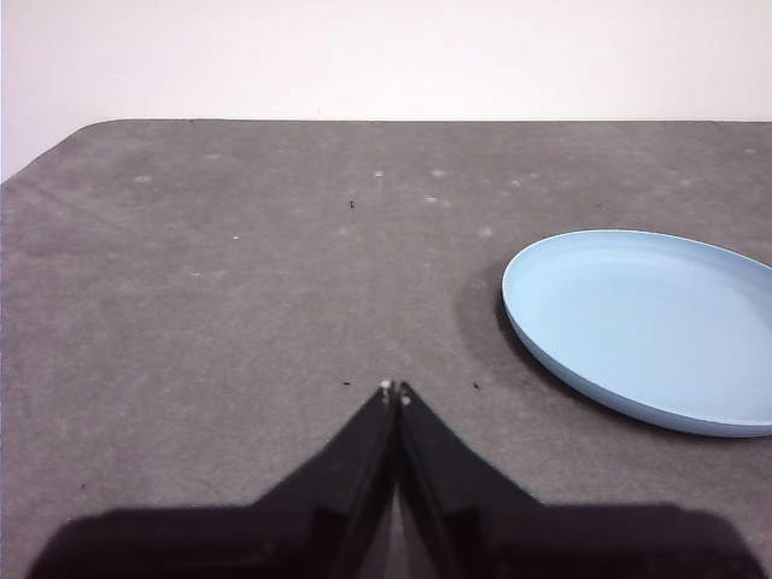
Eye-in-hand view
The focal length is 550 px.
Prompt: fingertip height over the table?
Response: Roughly 0.120 metres.

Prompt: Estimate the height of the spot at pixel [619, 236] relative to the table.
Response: Roughly 0.022 metres.

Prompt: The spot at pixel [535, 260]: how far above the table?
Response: Roughly 0.019 metres.

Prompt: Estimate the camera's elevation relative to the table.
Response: Roughly 0.211 metres.

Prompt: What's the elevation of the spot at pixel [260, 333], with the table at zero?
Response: Roughly 0.000 metres.

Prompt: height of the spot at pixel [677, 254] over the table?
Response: Roughly 0.016 metres.

